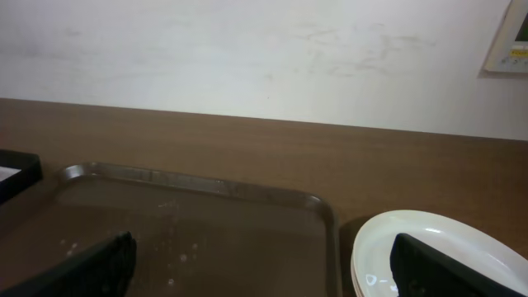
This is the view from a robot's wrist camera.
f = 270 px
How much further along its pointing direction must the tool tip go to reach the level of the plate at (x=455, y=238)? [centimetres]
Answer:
16.5 centimeters.
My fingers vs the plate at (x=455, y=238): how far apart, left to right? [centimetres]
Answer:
22.4 centimeters to the right.
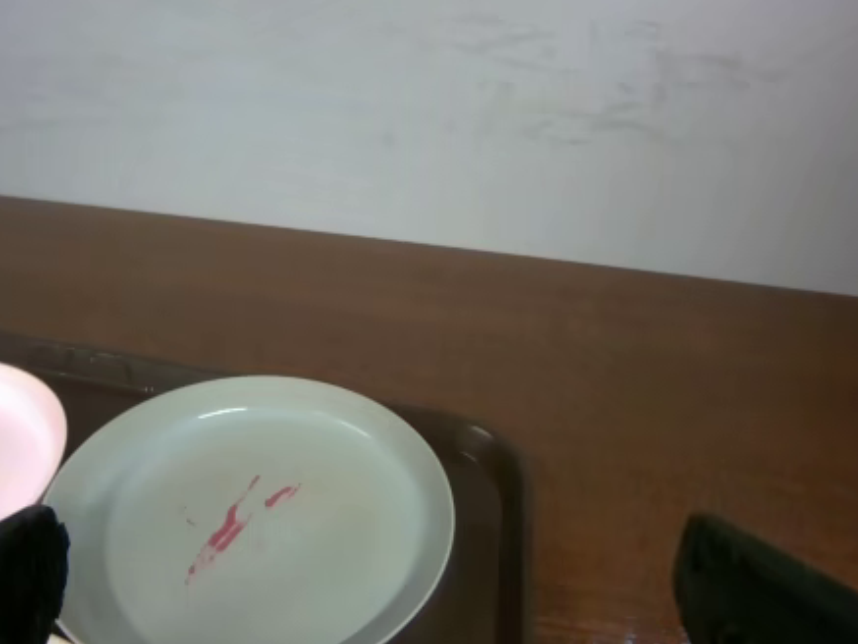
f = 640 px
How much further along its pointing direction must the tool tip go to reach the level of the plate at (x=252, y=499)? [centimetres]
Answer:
18.0 centimeters.
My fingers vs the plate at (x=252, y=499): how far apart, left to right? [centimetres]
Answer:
5.9 centimeters to the left.
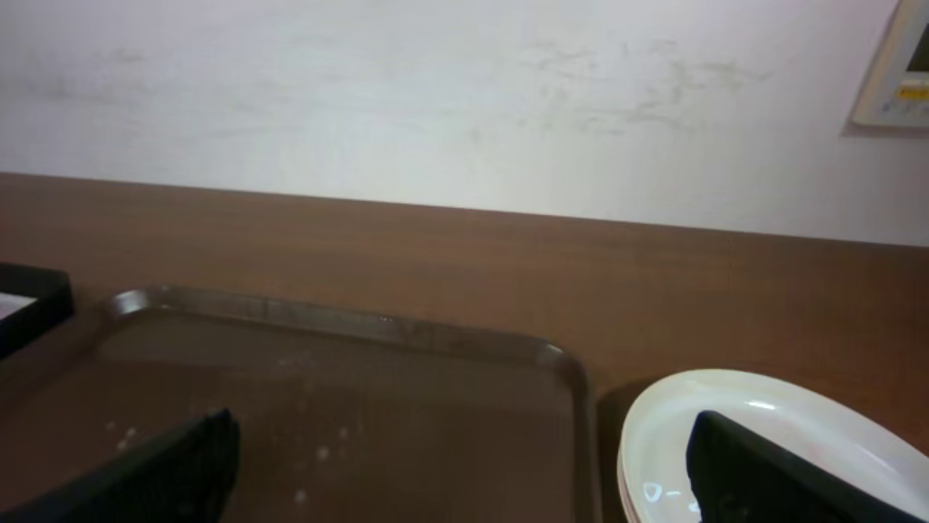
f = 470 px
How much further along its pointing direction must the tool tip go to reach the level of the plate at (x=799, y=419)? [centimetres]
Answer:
16.6 centimeters.
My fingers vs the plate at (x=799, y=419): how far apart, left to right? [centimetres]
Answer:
22.2 centimeters to the right.
